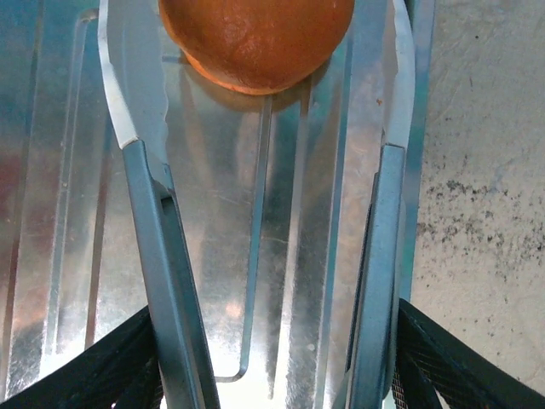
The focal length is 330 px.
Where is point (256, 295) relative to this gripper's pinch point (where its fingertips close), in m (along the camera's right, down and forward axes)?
(-0.010, 0.019, 0.091)

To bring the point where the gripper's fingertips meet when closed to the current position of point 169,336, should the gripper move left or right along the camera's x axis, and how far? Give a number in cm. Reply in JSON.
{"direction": "left", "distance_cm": 2.5}

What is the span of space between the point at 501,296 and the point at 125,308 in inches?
8.49

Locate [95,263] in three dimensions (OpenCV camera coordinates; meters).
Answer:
(-0.097, 0.034, 0.183)

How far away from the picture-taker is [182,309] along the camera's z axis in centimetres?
7.8

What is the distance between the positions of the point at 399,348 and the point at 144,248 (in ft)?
0.226

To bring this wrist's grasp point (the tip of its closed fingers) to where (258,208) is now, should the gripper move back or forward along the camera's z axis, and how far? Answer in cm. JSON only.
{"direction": "forward", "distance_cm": 9.1}

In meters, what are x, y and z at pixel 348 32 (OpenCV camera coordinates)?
(0.044, -0.097, 0.190)

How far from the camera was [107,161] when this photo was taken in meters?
0.184

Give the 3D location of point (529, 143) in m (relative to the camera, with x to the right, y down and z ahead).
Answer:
(0.152, -0.035, 0.195)

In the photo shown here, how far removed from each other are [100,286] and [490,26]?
27.0 centimetres

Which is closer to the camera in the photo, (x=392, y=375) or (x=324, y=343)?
(x=392, y=375)

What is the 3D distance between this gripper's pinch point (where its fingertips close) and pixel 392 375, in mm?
33

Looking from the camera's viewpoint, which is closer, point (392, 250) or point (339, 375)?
point (392, 250)

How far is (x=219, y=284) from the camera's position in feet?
0.609

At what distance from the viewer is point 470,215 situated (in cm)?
19.3

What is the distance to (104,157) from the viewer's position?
7.23 inches

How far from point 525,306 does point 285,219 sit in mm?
151

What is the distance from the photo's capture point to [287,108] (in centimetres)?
18.8

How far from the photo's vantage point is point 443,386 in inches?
2.53

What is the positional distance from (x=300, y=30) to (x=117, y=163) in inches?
4.64

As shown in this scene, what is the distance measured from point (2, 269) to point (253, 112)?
16.2 centimetres

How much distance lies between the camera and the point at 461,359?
0.062m

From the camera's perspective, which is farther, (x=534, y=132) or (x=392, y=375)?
(x=534, y=132)

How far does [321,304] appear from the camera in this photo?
7.40 inches
